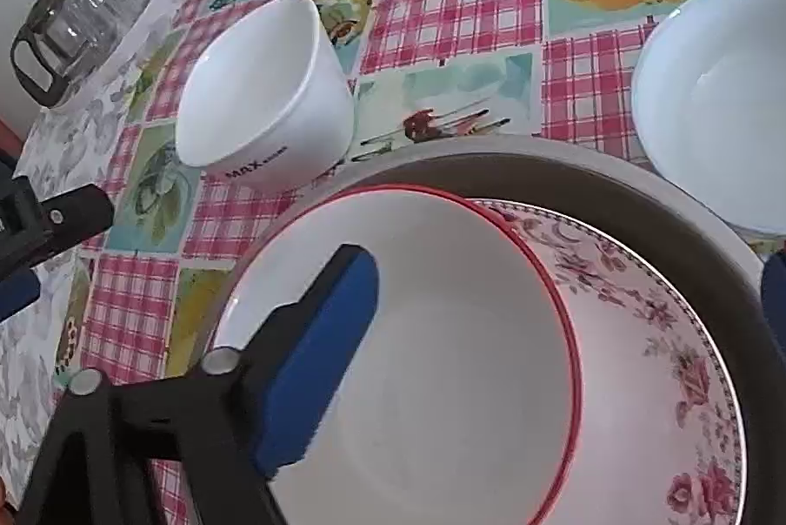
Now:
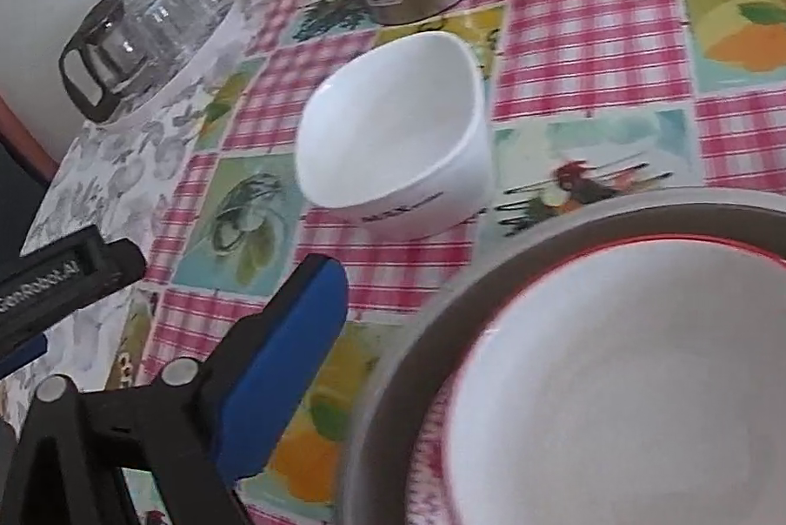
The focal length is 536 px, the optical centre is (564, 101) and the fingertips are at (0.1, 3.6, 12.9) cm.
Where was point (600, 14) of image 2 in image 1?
out of view
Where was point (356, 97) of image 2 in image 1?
[235, 63]
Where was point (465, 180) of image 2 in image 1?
[309, 134]
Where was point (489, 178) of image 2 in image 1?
[344, 130]
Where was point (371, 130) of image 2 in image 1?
[249, 91]
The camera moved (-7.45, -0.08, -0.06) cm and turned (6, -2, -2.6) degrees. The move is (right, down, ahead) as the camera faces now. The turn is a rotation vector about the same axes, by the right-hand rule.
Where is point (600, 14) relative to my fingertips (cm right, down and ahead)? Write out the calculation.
In image 1: out of view, so can't triangulate
Estimated depth ≈ 36.4 cm
Right of the camera = (x − centre x) × depth ÷ focal length = (600 − 564) × 36.4 ÷ 536 = 2.4 cm
Down from the camera = (y − centre y) × depth ÷ focal length = (14 − 101) × 36.4 ÷ 536 = -5.9 cm
Offset = (right, down, depth) − fingertips = (2.4, -5.9, 36.4) − (0.1, 3.6, 12.9) = (2.3, -9.5, 23.5) cm
Between the fingers? no
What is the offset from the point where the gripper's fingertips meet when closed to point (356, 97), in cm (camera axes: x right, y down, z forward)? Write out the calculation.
In image 1: (235, 63)
Lens distortion: too large to triangulate
Estimated depth ≈ 30.2 cm
Right of the camera ≈ -12.4 cm
Down from the camera ≈ -0.2 cm
Offset = (right, down, depth) − fingertips = (-12.4, -0.2, 30.2) − (0.1, 3.6, 12.9) = (-12.5, -3.8, 17.3) cm
Between the fingers? no
